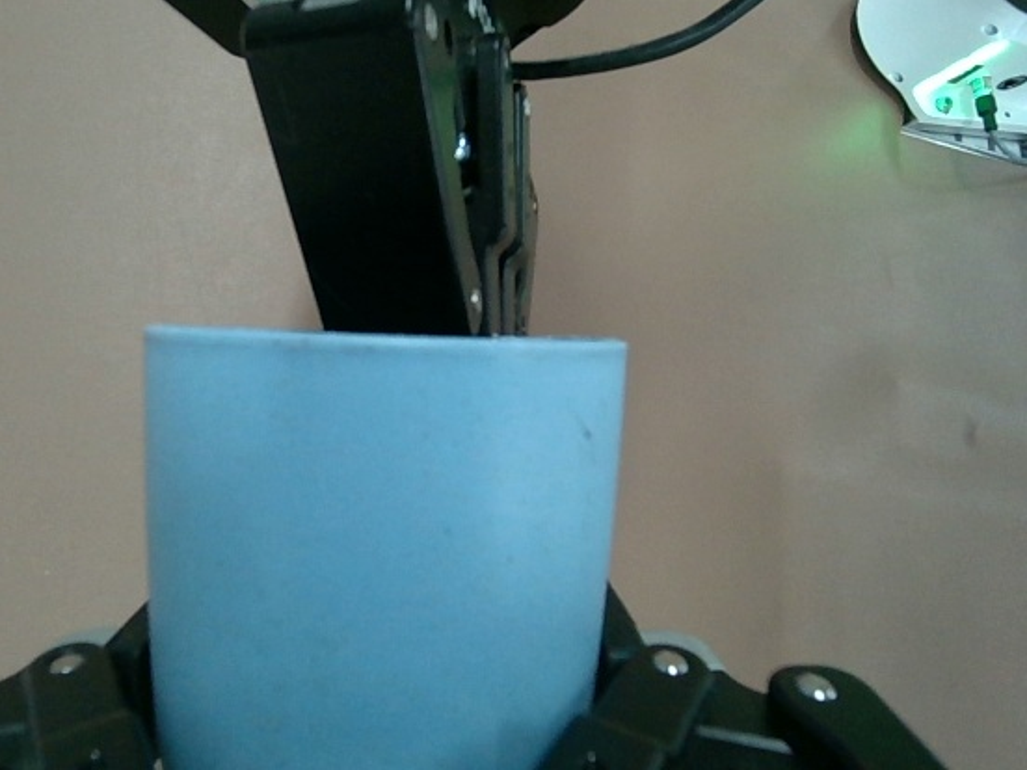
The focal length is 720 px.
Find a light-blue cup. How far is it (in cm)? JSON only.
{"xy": [380, 510], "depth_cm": 8.9}
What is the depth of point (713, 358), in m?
0.56
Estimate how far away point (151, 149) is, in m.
0.49
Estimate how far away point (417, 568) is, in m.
0.09
